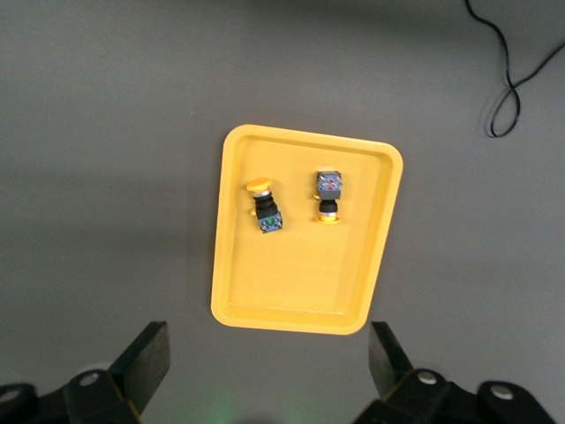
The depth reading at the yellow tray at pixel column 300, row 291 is 0.59 m.
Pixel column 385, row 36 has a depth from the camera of 0.48 m.
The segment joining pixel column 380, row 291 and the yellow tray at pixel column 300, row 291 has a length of 0.14 m.
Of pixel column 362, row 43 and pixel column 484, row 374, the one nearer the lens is pixel column 362, row 43.
